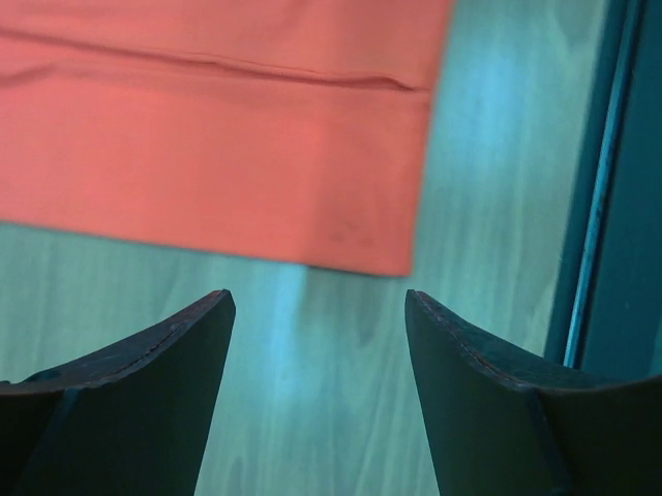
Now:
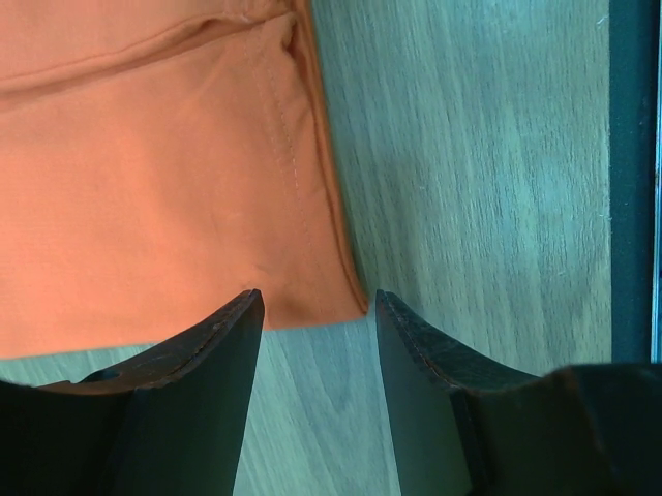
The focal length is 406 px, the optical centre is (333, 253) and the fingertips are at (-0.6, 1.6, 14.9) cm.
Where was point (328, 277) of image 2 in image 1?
[393, 244]
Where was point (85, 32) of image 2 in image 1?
[313, 55]
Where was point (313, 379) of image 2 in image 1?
[350, 315]
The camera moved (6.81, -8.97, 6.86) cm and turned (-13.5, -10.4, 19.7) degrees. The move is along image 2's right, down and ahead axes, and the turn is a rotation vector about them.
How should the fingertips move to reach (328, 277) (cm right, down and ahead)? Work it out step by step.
Match in image 1: (393, 244)
Lens distortion: small
With the camera's turn undone = (393, 244) rotated by (13.5, 10.4, -19.7) degrees = (450, 110)
Parallax in y = 110 - 277 = -167 px
Pixels from centre = 110 - 253 = -143 px
Depth = (focal length * move down - pixels from centre * move ahead) / parallax = (406 * (-8.97) - (-143) * 6.86) / (-167) = (-3641.82 - (-980.98)) / (-167) = -2660.84 / (-167) = 15.9 cm
Right of the camera = (x - centre x) * depth / focal length = (328 - 333) * 15.9 / 406 = -0.2 cm
Down from the camera = (y - centre y) * depth / focal length = (277 - 253) * 15.9 / 406 = 0.9 cm
From the fingertips = (right, down, depth) - fingertips = (-0.2, 0.9, 15.9) - (-0.6, 1.6, 14.9) = (0.4, -0.7, 1.0) cm
Between the fingers? maybe
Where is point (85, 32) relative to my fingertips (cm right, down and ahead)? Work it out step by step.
Match in image 1: (313, 55)
Lens distortion: small
With the camera's turn undone = (313, 55) rotated by (13.5, 10.4, -19.7) degrees = (295, -68)
Parallax in x = 295 - 85 = 210 px
Pixels from centre = 295 - 333 = -38 px
Depth = (focal length * move right - pixels from centre * move ahead) / parallax = (406 * 6.81 - (-38) * 6.86) / 210 = (2764.86 - (-260.68)) / 210 = 3025.54 / 210 = 14.4 cm
Right of the camera ~ -8.9 cm
Down from the camera ~ -8.0 cm
From the fingertips = (right, down, depth) - fingertips = (-8.9, -8.0, 14.4) - (-0.6, 1.6, 14.9) = (-8.3, -9.6, -0.5) cm
Between the fingers? no
